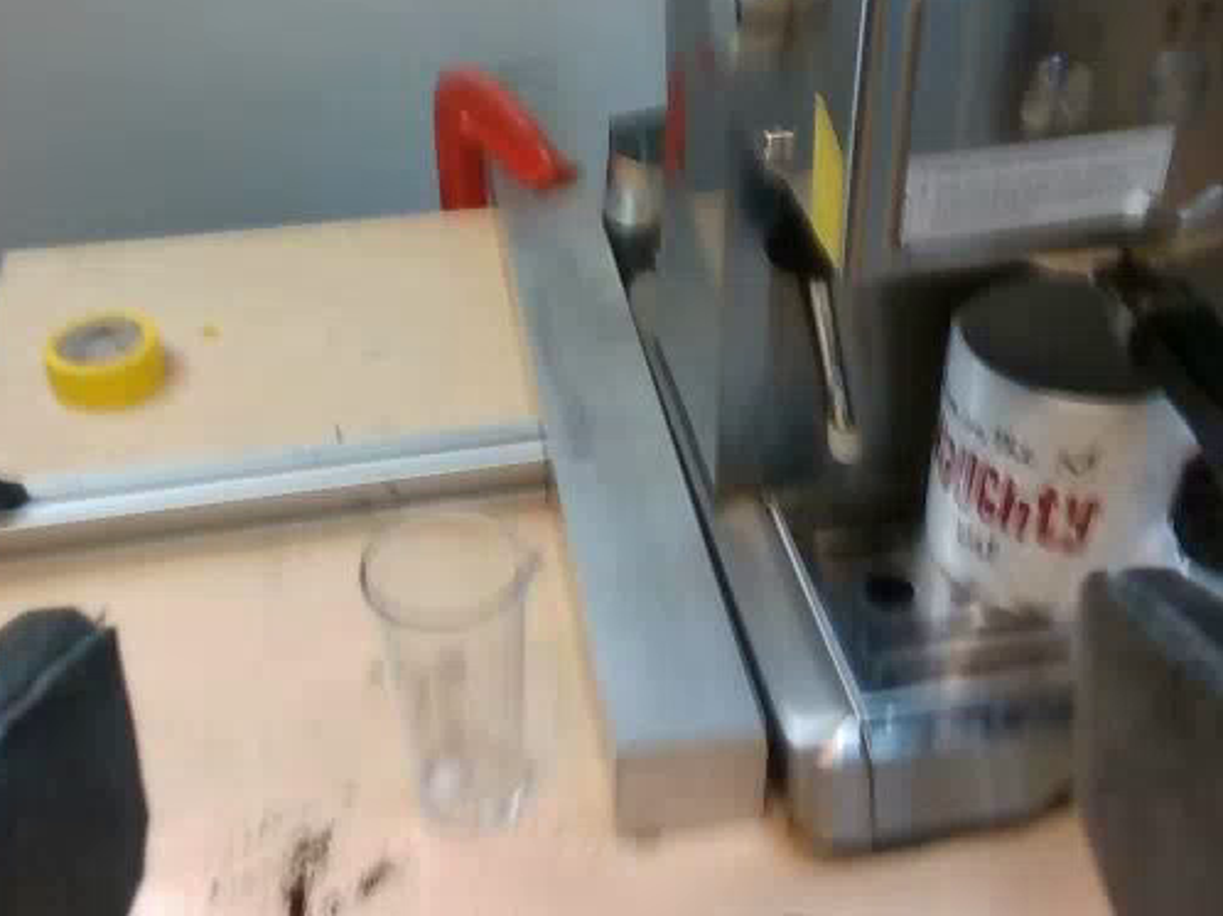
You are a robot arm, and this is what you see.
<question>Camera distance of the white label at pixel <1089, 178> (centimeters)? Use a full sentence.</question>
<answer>The distance from the camera to the white label at pixel <1089, 178> is 38.5 cm.</answer>
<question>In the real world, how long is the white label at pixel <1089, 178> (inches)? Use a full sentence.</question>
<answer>Measured end to end, the white label at pixel <1089, 178> is approximately 2.8 in.</answer>
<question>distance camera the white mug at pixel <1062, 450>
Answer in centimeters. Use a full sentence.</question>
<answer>The z-distance from the camera to the white mug at pixel <1062, 450> is 48.0 cm.</answer>
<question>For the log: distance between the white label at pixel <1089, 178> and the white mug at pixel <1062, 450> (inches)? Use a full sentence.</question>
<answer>The distance of the white label at pixel <1089, 178> from the white mug at pixel <1062, 450> is about 4.9 in.</answer>
